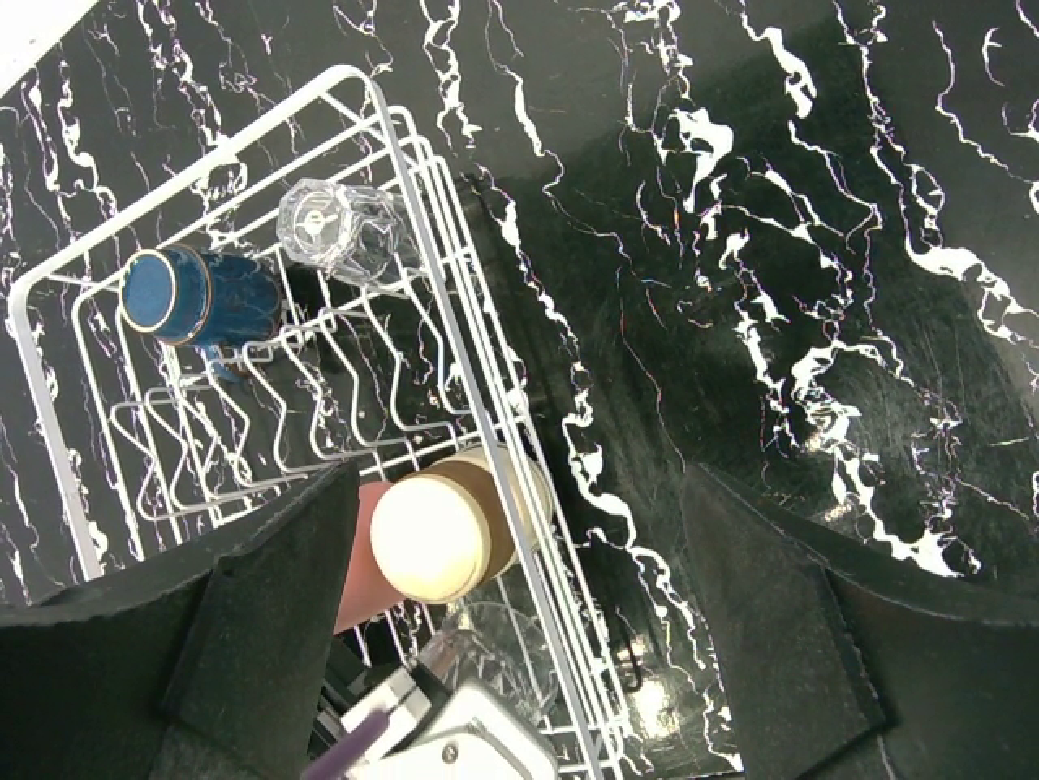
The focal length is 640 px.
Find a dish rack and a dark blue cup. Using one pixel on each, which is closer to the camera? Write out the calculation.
Dish rack: at (369, 382), depth ≈ 45.1 cm
Dark blue cup: at (182, 293), depth ≈ 37.5 cm
Compare the depths: 37.5 < 45.1
Closer to the camera: dark blue cup
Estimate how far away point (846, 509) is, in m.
0.341
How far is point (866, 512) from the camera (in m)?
0.338
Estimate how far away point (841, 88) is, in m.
0.327
